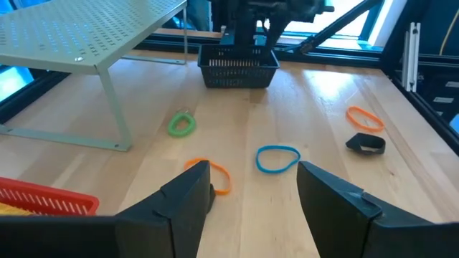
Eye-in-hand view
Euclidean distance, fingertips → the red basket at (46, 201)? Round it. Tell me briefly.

I estimate 22 cm.

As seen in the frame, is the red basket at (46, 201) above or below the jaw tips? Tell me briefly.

In the frame, the red basket at (46, 201) is below the jaw tips.

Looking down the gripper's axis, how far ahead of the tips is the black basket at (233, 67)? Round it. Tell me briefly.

About 35 cm.

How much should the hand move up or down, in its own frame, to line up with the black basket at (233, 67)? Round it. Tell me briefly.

Just 2 cm up.

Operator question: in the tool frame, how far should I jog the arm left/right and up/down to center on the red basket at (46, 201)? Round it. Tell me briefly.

Move 18 cm left and 8 cm down.

